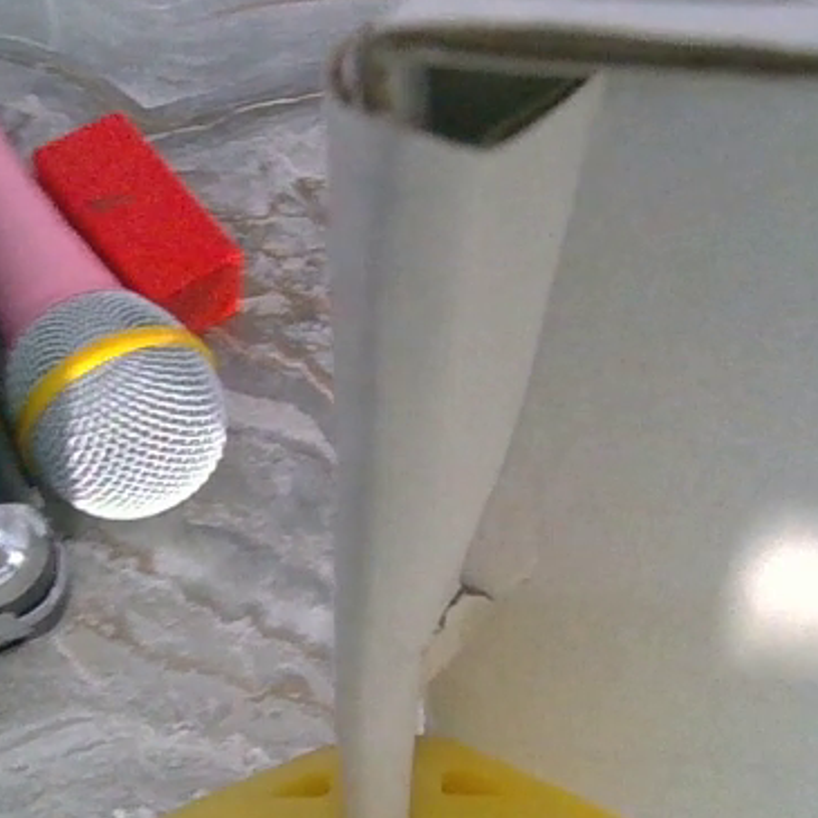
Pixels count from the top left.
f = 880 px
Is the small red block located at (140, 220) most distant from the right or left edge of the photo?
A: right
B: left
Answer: A
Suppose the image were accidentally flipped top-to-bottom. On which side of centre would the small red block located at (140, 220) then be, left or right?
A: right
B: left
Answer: B
